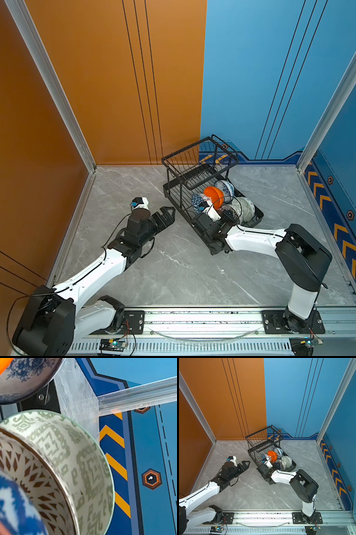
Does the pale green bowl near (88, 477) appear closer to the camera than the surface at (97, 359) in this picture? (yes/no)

yes

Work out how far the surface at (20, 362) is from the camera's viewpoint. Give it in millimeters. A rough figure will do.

214 millimetres

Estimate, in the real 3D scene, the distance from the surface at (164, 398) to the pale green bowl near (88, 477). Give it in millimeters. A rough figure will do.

513 millimetres

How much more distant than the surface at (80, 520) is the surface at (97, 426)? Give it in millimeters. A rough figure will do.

395 millimetres

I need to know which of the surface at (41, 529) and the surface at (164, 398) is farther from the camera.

the surface at (164, 398)

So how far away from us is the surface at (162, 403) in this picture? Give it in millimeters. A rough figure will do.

668 millimetres

